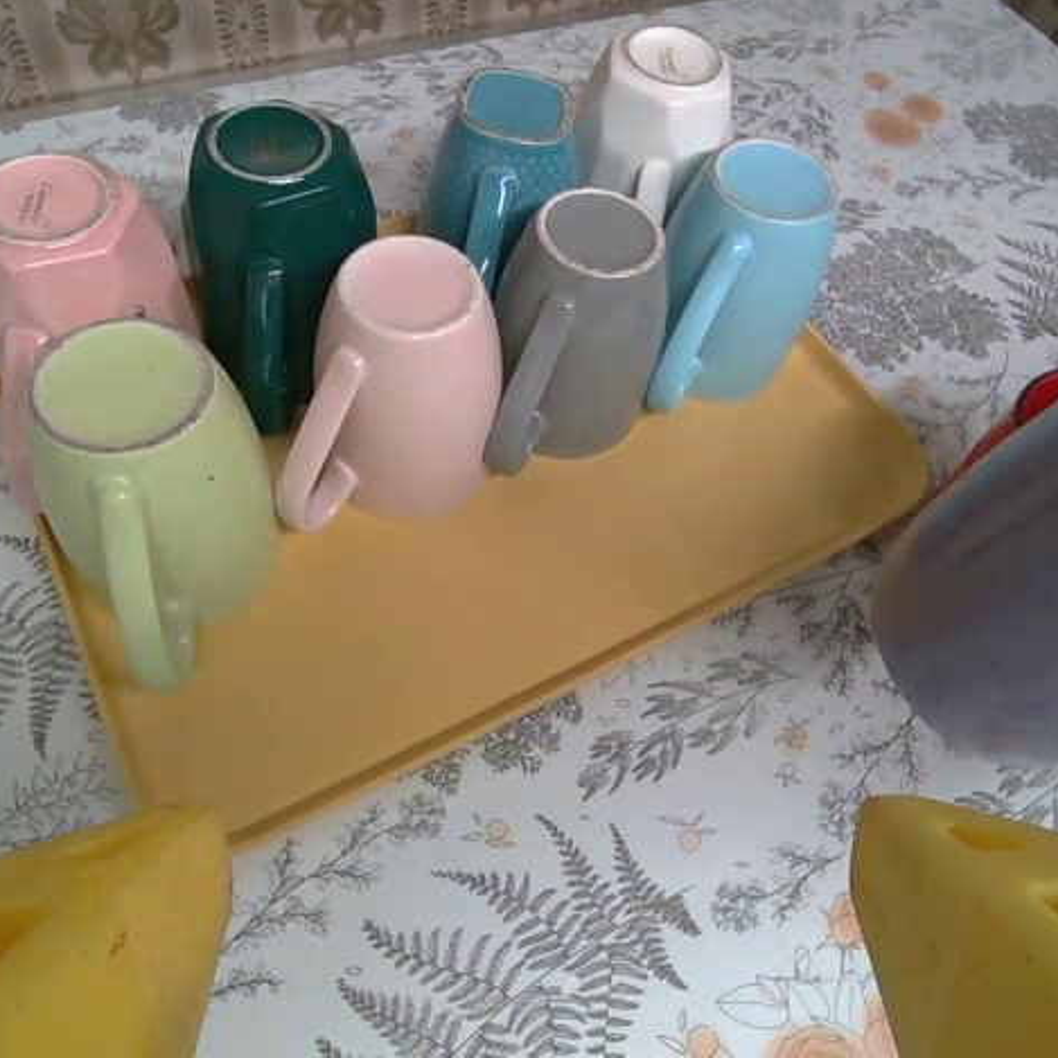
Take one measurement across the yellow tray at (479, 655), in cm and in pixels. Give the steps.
Real span ≈ 37.6 cm
Edges: (97, 697), (928, 483)
Span in the image = √((928 - 97)² + (697 - 483)²) = 858 px
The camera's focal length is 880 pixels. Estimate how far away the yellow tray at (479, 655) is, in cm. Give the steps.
Depth = focal length · real span / span in the image = 880 · 37.6 / 858 = 38.6 cm
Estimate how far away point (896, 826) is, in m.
0.084
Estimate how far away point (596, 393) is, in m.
0.380
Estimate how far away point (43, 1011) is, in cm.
6.0
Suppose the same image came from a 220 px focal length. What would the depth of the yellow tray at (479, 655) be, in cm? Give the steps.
Depth = focal length · real span / span in the image = 220 · 37.6 / 858 = 9.6 cm
